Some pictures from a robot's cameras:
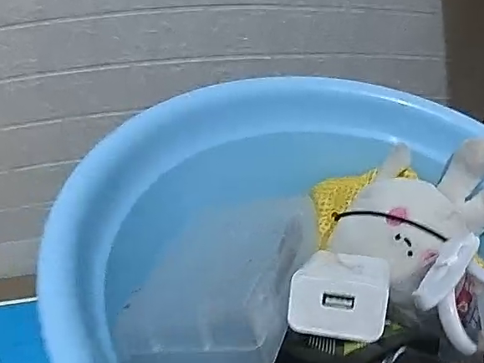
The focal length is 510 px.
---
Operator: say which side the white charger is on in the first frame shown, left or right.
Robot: Right
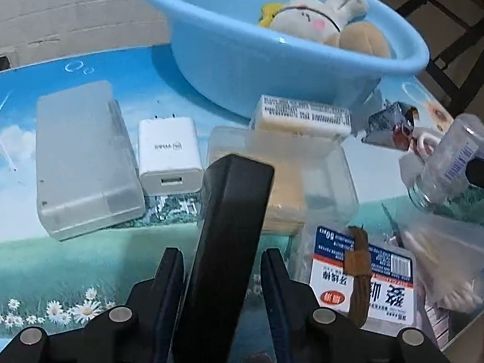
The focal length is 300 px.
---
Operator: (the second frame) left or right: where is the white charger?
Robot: Left
